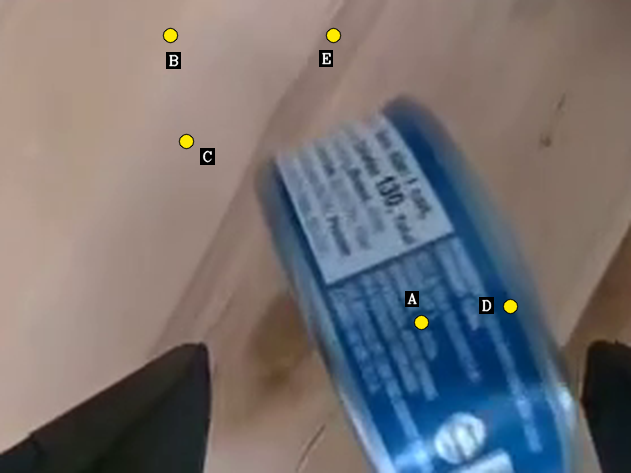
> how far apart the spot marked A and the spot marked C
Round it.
Approximately 11 centimeters.
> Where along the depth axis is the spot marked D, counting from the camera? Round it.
I'd say 11 centimeters.
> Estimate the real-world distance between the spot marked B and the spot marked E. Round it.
Straight line: 4 centimeters.
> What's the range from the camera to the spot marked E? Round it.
Somewhere near 20 centimeters.
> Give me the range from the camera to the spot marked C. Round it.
20 centimeters or so.
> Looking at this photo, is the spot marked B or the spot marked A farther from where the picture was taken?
That's the spot marked B.
